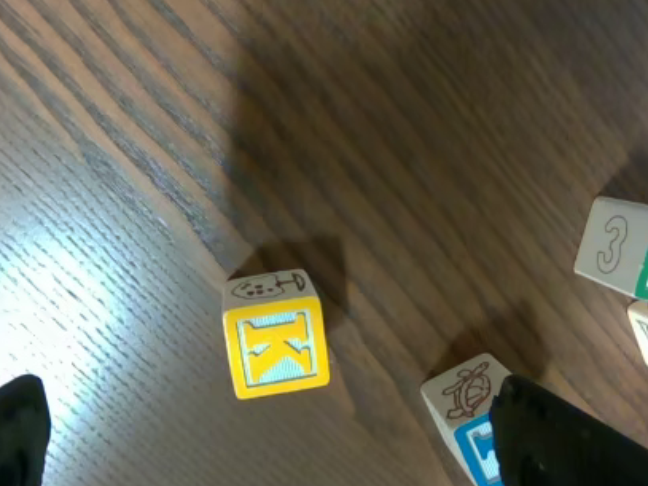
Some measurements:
Input: Point to a blue-faced cube.
Output: (x=473, y=424)
Input: Robot, how far are your fingertips from the loose yellow cube located at (x=276, y=352) (millimeters)? Number only.
Output: 63
